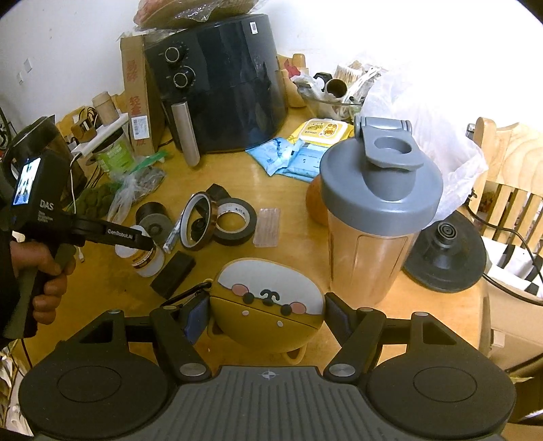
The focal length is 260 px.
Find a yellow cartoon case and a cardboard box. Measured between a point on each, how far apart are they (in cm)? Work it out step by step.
Yellow cartoon case: pixel (264, 305), depth ~ 12.1 cm
Cardboard box: pixel (146, 114), depth ~ 49.3 cm
Gap in the image plane ~ 42.5 cm
Depth gap = 49.3 - 12.1 = 37.2 cm
Distance = sqrt(gap in the image plane**2 + depth gap**2) = sqrt(42.5**2 + 37.2**2) = 56.5 cm
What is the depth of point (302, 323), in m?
0.121
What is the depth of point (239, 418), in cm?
4.0
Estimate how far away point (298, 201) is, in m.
0.397
